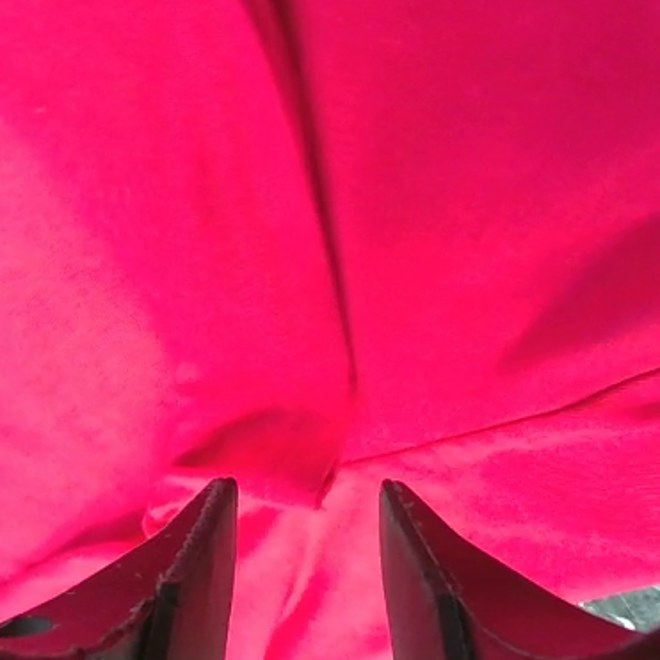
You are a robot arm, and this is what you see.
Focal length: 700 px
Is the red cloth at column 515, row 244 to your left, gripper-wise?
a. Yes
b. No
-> b.
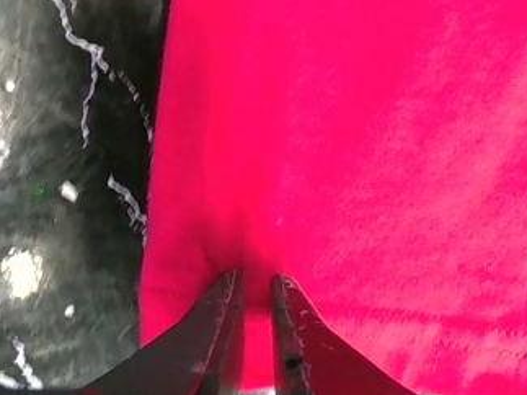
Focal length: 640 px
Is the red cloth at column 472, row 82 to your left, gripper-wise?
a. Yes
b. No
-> b.
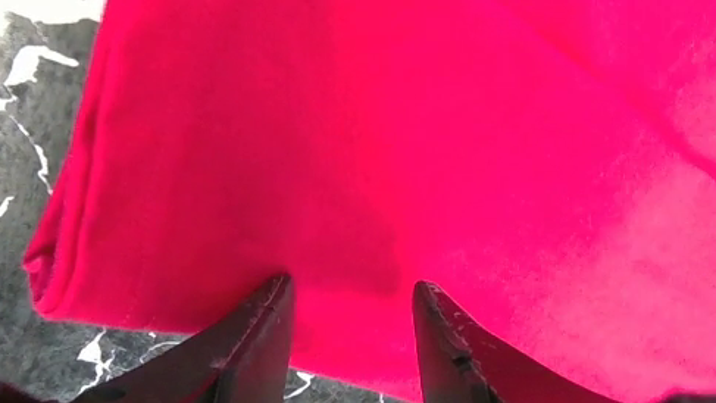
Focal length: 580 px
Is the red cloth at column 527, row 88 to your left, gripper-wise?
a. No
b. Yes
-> a.
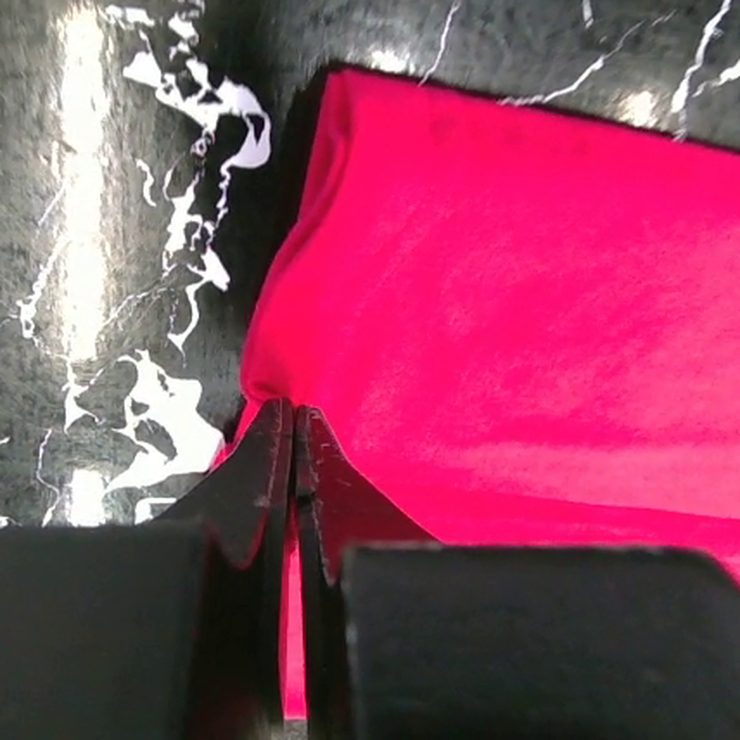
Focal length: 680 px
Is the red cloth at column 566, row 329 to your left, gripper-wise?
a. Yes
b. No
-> b.
